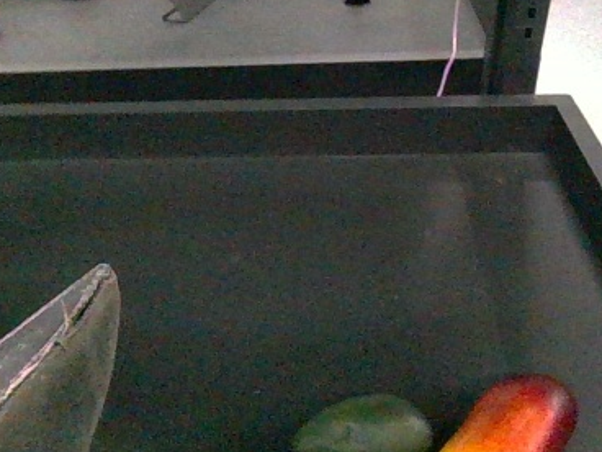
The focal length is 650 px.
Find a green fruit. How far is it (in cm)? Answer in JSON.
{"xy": [367, 434], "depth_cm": 46.1}
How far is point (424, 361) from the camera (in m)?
0.568
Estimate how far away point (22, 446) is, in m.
0.073
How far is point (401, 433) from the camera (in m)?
0.464
